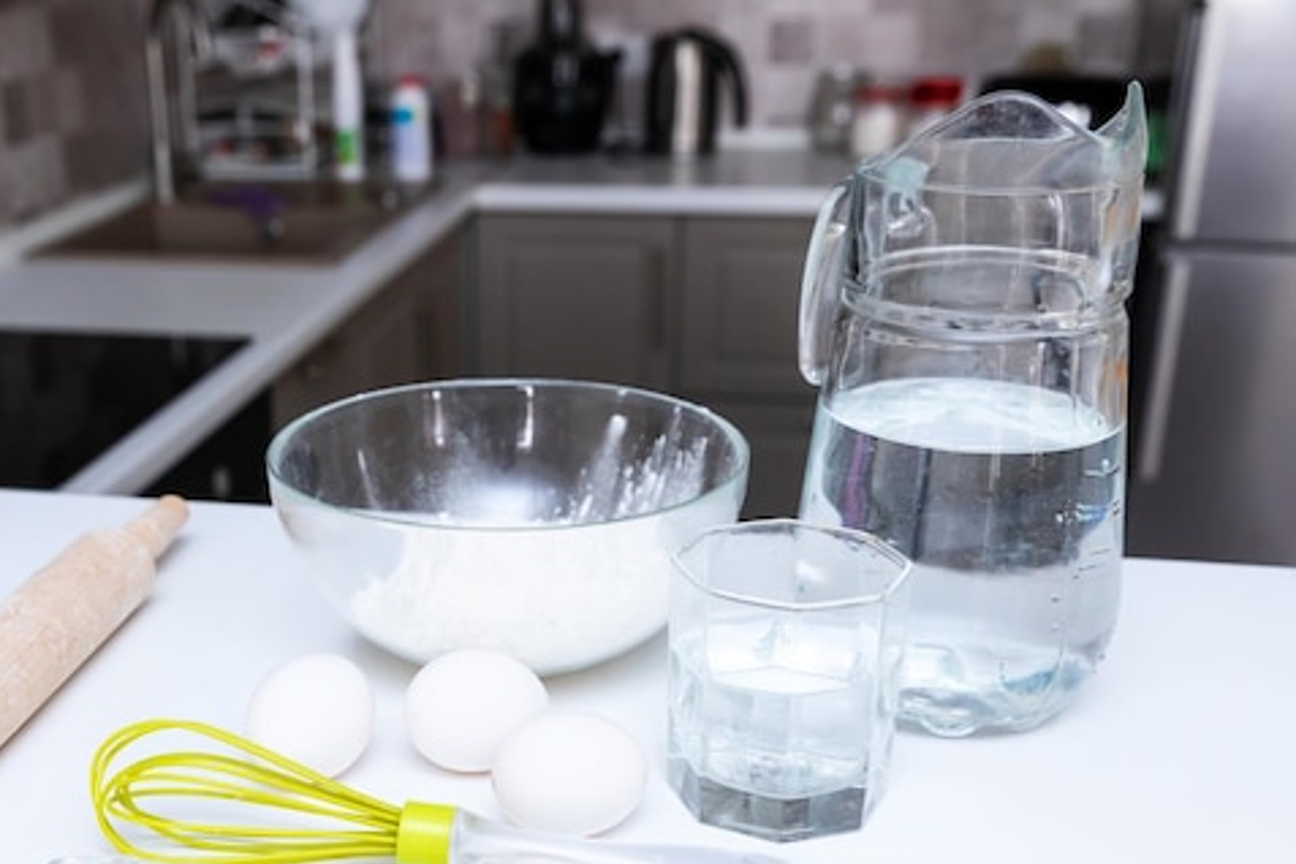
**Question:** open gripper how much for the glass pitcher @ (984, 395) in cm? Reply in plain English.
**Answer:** roughly 12.0 cm

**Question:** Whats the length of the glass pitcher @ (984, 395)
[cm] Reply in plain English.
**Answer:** I make the glass pitcher @ (984, 395) about 24.9 cm.

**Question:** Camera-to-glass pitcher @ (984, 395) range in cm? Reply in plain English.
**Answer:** Roughly 96.6 cm from the viewpoint.

